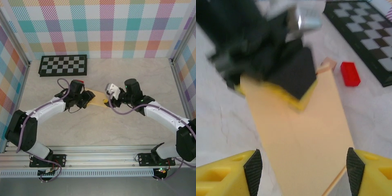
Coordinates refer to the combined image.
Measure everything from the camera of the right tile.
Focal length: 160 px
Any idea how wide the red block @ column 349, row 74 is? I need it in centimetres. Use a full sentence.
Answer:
From the image, the width of the red block @ column 349, row 74 is estimated at 3.8 centimetres.
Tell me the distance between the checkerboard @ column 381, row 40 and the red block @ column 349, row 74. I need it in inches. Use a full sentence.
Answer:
The checkerboard @ column 381, row 40 and the red block @ column 349, row 74 sit about 6.8 inches from each other.
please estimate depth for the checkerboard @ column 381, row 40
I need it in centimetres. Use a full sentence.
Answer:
The checkerboard @ column 381, row 40 lies at roughly 45.4 centimetres from the camera.
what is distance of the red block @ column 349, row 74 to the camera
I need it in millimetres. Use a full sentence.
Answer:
In camera coordinates, the red block @ column 349, row 74 has a depth of 381 millimetres.
